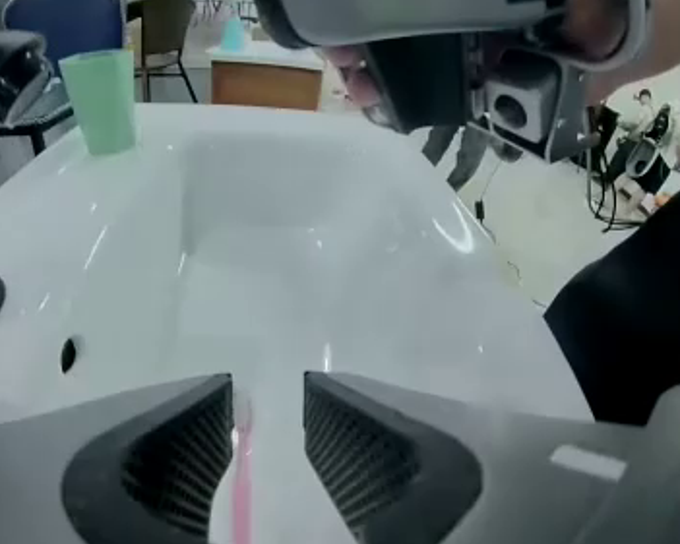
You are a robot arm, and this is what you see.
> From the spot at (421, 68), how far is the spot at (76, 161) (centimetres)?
28.8 cm
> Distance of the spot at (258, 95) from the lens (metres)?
0.868 m
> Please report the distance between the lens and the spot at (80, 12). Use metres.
0.407 m
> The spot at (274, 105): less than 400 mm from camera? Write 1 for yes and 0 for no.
0
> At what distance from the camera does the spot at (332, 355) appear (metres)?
0.274 m
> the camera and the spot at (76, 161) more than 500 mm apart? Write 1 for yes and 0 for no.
0
